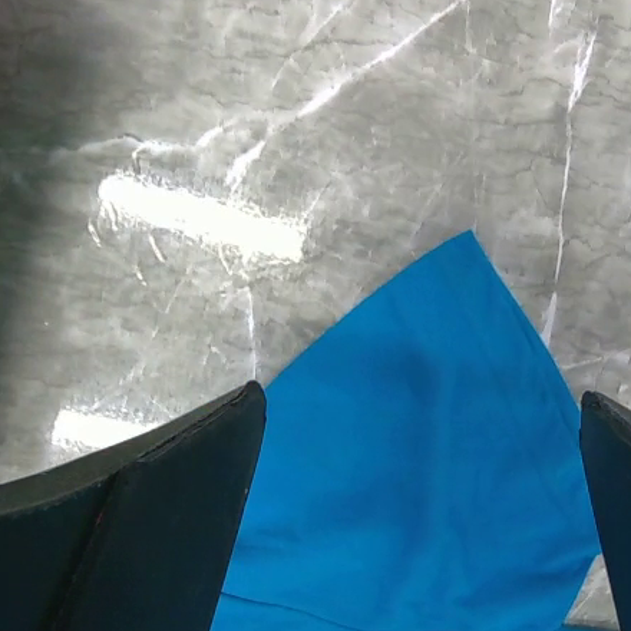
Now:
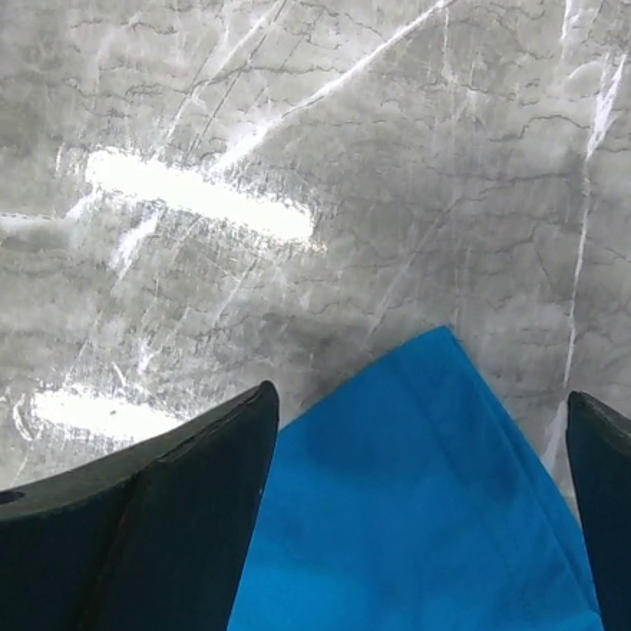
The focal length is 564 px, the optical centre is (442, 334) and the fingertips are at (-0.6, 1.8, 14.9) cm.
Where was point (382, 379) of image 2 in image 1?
[422, 273]
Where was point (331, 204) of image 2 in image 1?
[386, 139]
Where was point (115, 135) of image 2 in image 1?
[234, 86]
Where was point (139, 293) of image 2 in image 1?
[246, 202]
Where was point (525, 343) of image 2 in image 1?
[526, 247]
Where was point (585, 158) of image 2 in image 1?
[568, 110]
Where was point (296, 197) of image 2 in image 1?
[360, 134]
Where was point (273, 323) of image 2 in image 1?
[342, 227]
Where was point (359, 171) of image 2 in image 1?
[406, 116]
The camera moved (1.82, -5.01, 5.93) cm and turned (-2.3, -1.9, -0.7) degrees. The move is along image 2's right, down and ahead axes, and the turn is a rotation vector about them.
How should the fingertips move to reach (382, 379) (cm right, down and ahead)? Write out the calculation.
In image 1: (422, 273)
Lens distortion: small
Corrected for the turn = (422, 273) rotated by (2.3, 1.9, 0.7) degrees = (442, 250)
Shift in y = 250 − 379 = -129 px
Pixels from centre = 250 − 334 = -84 px
Depth = (focal length × move down − pixels from centre × move ahead) / shift = (564 × (-5.01) − (-84) × 5.93) / (-129) = (-2825.64 − (-498.12)) / (-129) = -2327.52 / (-129) = 18.0 cm
Right of the camera = (x − centre x) × depth / focal length = (382 − 442) × 18.0 / 564 = -1.9 cm
Down from the camera = (y − centre y) × depth / focal length = (379 − 334) × 18.0 / 564 = 1.4 cm
From the fingertips = (right, down, depth) − fingertips = (-1.9, 1.4, 18.0) − (-0.6, 1.8, 14.9) = (-1.3, -0.4, 3.1) cm
Between the fingers? no
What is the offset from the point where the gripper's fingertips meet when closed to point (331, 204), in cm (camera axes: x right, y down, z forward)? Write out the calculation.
In image 1: (386, 139)
Lens distortion: small
Corrected for the turn = (386, 139) rotated by (2.3, 1.9, 0.7) degrees = (407, 113)
Shift in y = 113 − 204 = -91 px
Pixels from centre = 113 − 334 = -221 px
Depth = (focal length × move down − pixels from centre × move ahead) / shift = (564 × (-5.01) − (-221) × 5.93) / (-91) = (-2825.64 − (-1310.53)) / (-91) = -1515.11 / (-91) = 16.6 cm
Right of the camera = (x − centre x) × depth / focal length = (331 − 442) × 16.6 / 564 = -3.3 cm
Down from the camera = (y − centre y) × depth / focal length = (204 − 334) × 16.6 / 564 = -3.8 cm
From the fingertips = (right, down, depth) − fingertips = (-3.3, -3.8, 16.6) − (-0.6, 1.8, 14.9) = (-2.7, -5.6, 1.7) cm
Between the fingers? no
